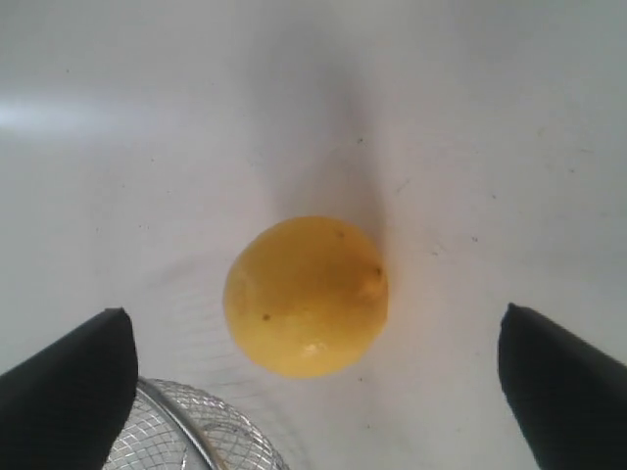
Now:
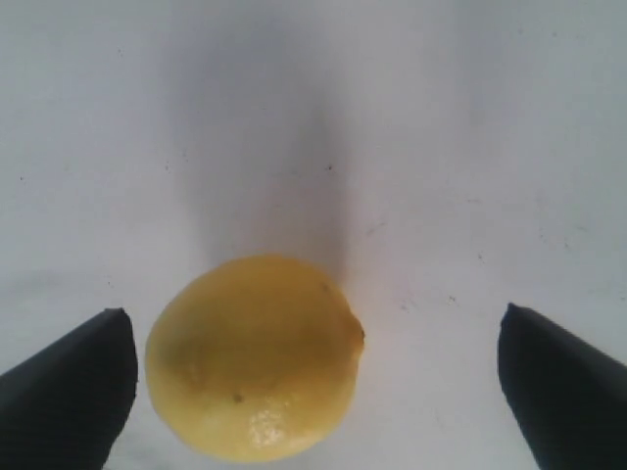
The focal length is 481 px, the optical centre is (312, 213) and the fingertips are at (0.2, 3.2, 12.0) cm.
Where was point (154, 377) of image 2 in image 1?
[227, 310]
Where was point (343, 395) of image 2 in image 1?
[355, 318]
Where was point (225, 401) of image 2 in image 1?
[259, 320]
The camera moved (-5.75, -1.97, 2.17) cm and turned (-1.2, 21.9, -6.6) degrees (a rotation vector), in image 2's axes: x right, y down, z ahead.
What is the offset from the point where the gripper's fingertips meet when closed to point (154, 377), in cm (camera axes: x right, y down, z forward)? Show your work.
Match in image 1: (227, 310)
Lens distortion: small
Corrected for the turn = (227, 310) rotated by (1.2, -21.9, 6.6) degrees = (1, 291)
Shift in x = 1 − 154 = -153 px
Pixels from centre = 1 − 312 = -311 px
Depth = (focal length × move right − pixels from centre × move ahead) / shift = (481 × (-5.75) − (-311) × 2.17) / (-153) = (-2765.75 − (-674.87)) / (-153) = -2090.88 / (-153) = 13.7 cm
Right of the camera = (x − centre x) × depth / focal length = (154 − 312) × 13.7 / 481 = -4.5 cm
Down from the camera = (y − centre y) × depth / focal length = (377 − 213) × 13.7 / 481 = 4.7 cm
Offset = (right, down, depth) − fingertips = (-4.5, 4.7, 13.7) − (0.2, 3.2, 12.0) = (-4.7, 1.5, 1.7) cm
Between the fingers? no
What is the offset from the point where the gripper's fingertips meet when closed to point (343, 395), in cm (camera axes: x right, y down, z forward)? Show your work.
Match in image 1: (355, 318)
Lens distortion: small
Corrected for the turn = (355, 318) rotated by (1.2, -21.9, 6.6) degrees = (155, 305)
Shift in x = 155 − 343 = -188 px
Pixels from centre = 155 − 312 = -157 px
Depth = (focal length × move right − pixels from centre × move ahead) / shift = (481 × (-5.75) − (-157) × 2.17) / (-188) = (-2765.75 − (-340.69)) / (-188) = -2425.06 / (-188) = 12.9 cm
Right of the camera = (x − centre x) × depth / focal length = (343 − 312) × 12.9 / 481 = 0.8 cm
Down from the camera = (y − centre y) × depth / focal length = (395 − 213) × 12.9 / 481 = 4.9 cm
Offset = (right, down, depth) − fingertips = (0.8, 4.9, 12.9) − (0.2, 3.2, 12.0) = (0.6, 1.7, 0.9) cm
Between the fingers? no
